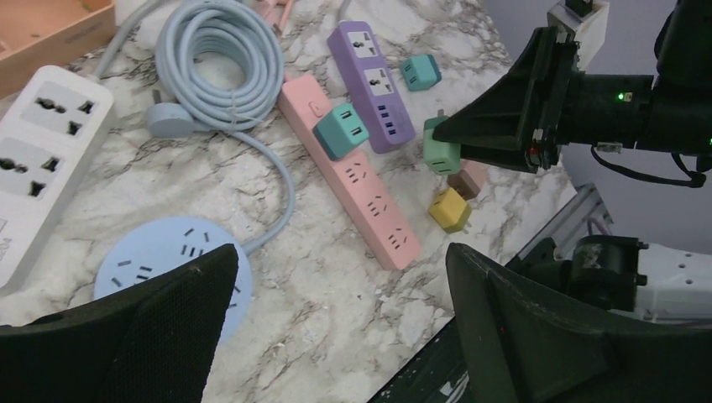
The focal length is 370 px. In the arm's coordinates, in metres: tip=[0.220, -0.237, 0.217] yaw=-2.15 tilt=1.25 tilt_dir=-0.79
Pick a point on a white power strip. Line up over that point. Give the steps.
White power strip: at (58, 121)
Going straight down, the gripper lands at: (222, 289)
Gap right in the image ≈ -0.132 m
Gap up in the image ≈ 0.108 m
Image right, in the arm's axes = (cos(yaw), sin(yaw)) = (cos(-2.15), sin(-2.15)) = (-0.547, -0.837)
Image up, in the arm's axes = (-sin(yaw), cos(yaw)) = (0.837, -0.547)
Move = gap right × image right + gap up × image up = -0.132 × (-0.547, -0.837) + 0.108 × (0.837, -0.547) = (0.163, 0.051) m
Target = tip + move = (0.220, -0.237) + (0.163, 0.051) = (0.383, -0.186) m
Distance to move = √(0.163² + 0.051²) = 0.171 m
Lined up before the move (within 0.02 m)? 0.171 ≥ 0.02, so no
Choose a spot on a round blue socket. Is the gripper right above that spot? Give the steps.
Round blue socket: at (169, 241)
Going straight down, the gripper lands at: (222, 289)
Gap right in the image ≈ -0.050 m
Gap up in the image ≈ 0.031 m
Image right, in the arm's axes = (cos(yaw), sin(yaw)) = (cos(-2.15), sin(-2.15)) = (-0.547, -0.837)
Image up, in the arm's axes = (-sin(yaw), cos(yaw)) = (0.837, -0.547)
Move = gap right × image right + gap up × image up = -0.050 × (-0.547, -0.837) + 0.031 × (0.837, -0.547) = (0.053, 0.025) m
Target = tip + move = (0.220, -0.237) + (0.053, 0.025) = (0.273, -0.212) m
Distance to move = √(0.053² + 0.025²) = 0.059 m
Lined up (within 0.02 m)? 0.059 ≥ 0.02, so no
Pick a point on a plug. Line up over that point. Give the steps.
Plug: at (339, 129)
Going straight down, the gripper lands at: (222, 289)
Gap right in the image ≈ 0.073 m
Gap up in the image ≈ 0.142 m
Image right, in the arm's axes = (cos(yaw), sin(yaw)) = (cos(-2.15), sin(-2.15)) = (-0.547, -0.837)
Image up, in the arm's axes = (-sin(yaw), cos(yaw)) = (0.837, -0.547)
Move = gap right × image right + gap up × image up = 0.073 × (-0.547, -0.837) + 0.142 × (0.837, -0.547) = (0.079, -0.139) m
Target = tip + move = (0.220, -0.237) + (0.079, -0.139) = (0.299, -0.376) m
Distance to move = √(0.079² + (-0.139)²) = 0.160 m
Lined up before the move (within 0.02 m)? 0.160 ≥ 0.02, so no
